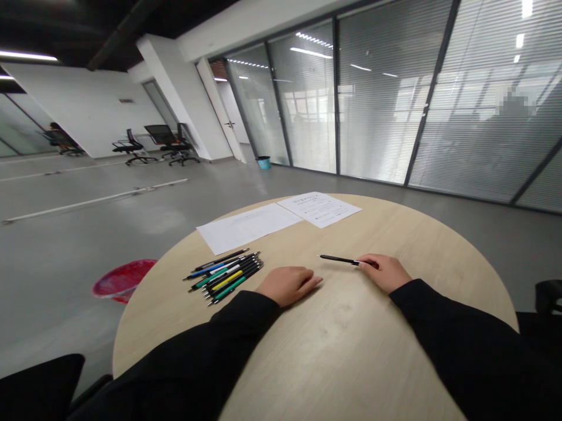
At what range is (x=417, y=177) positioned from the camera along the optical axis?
2.169m

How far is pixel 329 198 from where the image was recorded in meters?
0.808

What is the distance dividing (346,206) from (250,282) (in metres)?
0.487

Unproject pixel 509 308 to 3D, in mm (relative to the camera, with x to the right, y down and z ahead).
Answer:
(428, 250, 258)

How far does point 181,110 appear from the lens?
15.942 ft

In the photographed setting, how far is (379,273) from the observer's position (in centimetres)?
33.7

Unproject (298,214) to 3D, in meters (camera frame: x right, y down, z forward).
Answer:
(0.071, 0.020, 0.716)

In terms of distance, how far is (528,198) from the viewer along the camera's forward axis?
53.33 inches

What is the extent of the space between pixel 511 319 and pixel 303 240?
49.0 cm

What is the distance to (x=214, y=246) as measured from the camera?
607 millimetres

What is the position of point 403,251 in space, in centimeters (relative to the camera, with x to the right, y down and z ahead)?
(32.3, 14.8, 43.5)

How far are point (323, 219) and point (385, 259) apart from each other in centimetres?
32.4

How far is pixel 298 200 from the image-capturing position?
82.7cm

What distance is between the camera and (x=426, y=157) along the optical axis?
2300 mm

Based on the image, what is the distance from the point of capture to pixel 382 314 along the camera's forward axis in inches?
12.49
